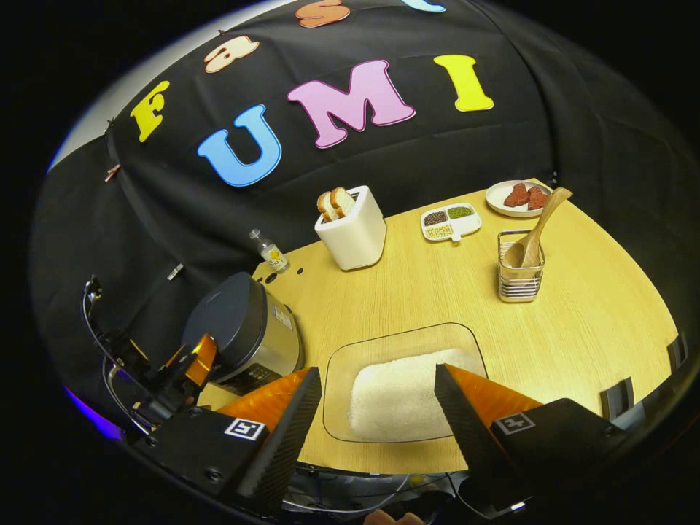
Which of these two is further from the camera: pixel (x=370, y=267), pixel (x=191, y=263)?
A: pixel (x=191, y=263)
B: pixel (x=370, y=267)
A
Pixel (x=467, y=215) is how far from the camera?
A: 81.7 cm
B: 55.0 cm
B
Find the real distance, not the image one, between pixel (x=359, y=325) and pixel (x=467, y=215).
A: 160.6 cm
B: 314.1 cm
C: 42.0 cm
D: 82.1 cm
C
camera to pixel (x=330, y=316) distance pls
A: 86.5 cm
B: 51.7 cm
B
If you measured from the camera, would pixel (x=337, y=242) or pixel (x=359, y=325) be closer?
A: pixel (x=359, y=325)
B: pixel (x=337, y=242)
A
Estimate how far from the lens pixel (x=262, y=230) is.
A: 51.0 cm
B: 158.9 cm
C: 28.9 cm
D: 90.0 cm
D
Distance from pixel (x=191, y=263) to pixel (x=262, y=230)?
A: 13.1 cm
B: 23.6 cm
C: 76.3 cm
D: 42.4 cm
D
